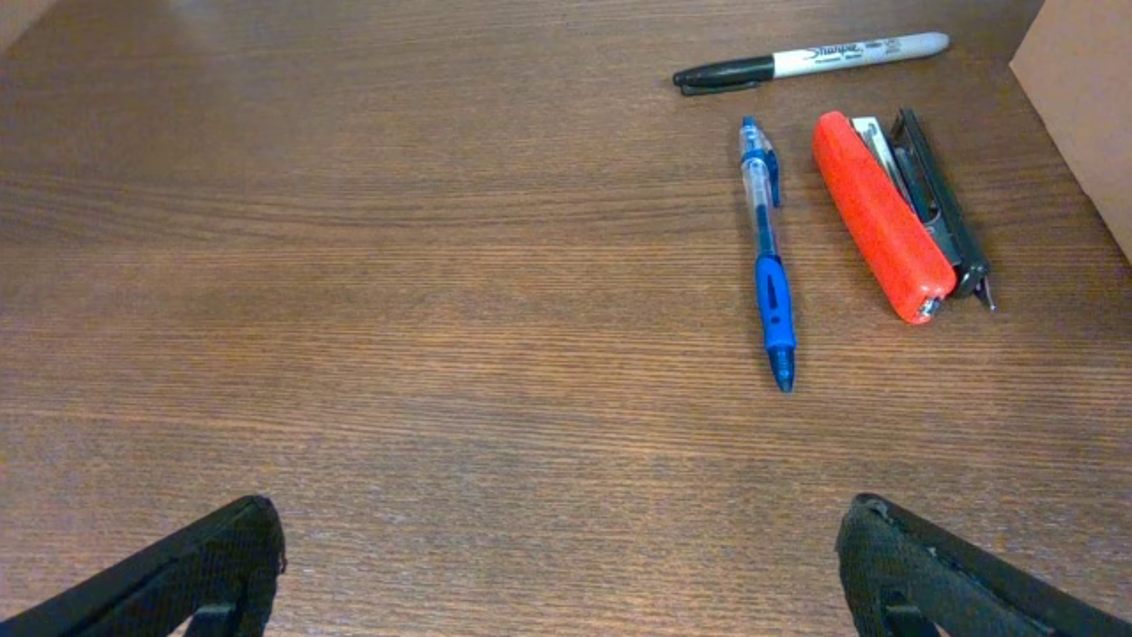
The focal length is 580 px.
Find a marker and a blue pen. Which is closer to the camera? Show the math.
Marker: at (736, 73), depth ≈ 29.6 cm
Blue pen: at (761, 161), depth ≈ 25.9 cm
Compare the depths: 25.9 < 29.6
Answer: blue pen
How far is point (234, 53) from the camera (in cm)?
40.3
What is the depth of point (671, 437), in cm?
20.7
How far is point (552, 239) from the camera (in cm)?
26.6
